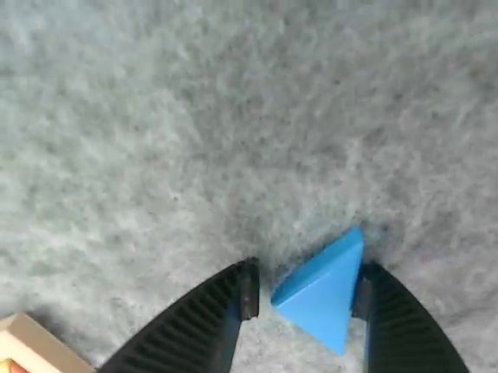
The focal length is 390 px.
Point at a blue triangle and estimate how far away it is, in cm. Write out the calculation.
Position in the image: (322, 289)
Opposite edges: (285, 278), (354, 291)
Size in the image = √((354 − 285)² + (291 − 278)²) = 70 px
True size ≈ 2.0 cm
Depth = focal length × true size / size in the image = 390 × 2.0 / 70 = 11.1 cm
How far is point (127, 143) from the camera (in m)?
0.094
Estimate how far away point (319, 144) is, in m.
0.094
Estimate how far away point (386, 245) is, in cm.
10.8
